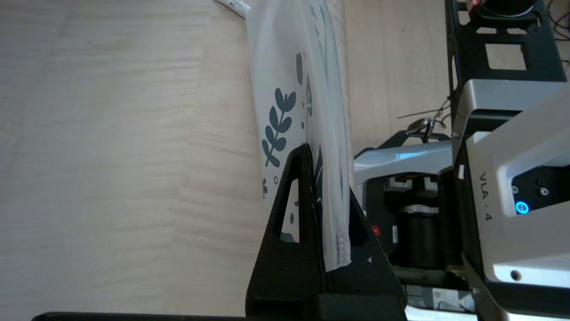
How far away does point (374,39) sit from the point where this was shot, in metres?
Approx. 1.244 metres.
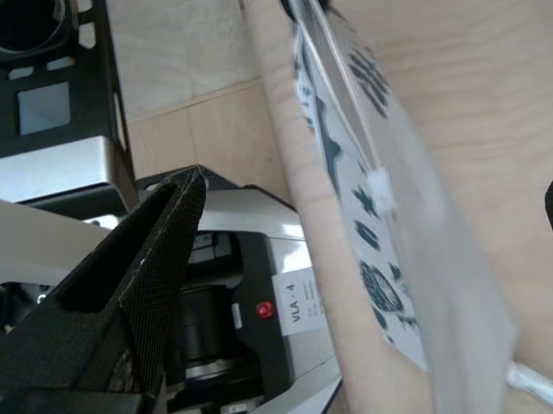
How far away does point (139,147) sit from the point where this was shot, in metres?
Approx. 1.247 metres.
